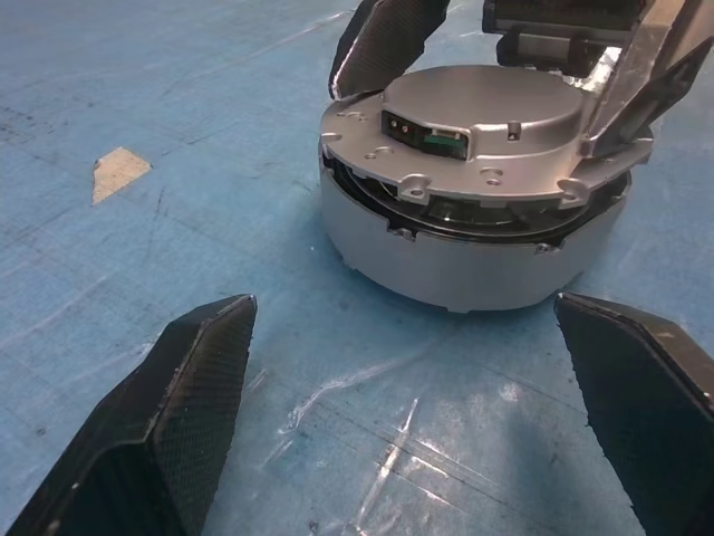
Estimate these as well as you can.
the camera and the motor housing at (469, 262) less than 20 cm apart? yes
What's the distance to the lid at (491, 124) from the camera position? 10 cm
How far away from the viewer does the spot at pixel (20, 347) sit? 12 cm
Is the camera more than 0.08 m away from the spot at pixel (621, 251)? yes
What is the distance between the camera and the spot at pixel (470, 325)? 13 cm
